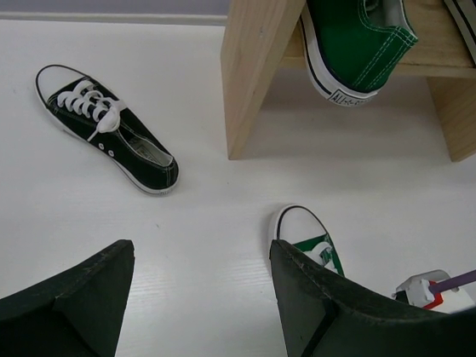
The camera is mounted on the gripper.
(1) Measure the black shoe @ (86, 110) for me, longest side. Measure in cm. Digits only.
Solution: 25.0
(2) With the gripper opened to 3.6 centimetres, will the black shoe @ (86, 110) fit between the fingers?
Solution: no
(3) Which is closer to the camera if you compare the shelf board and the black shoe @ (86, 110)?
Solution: shelf board
